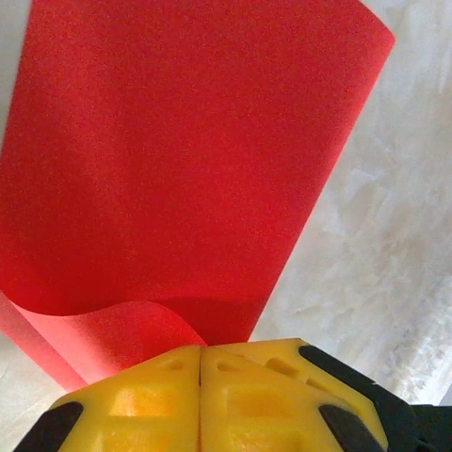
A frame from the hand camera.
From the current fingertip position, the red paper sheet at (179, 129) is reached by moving five millimetres left, fifty-four millimetres up and twenty-two millimetres forward.
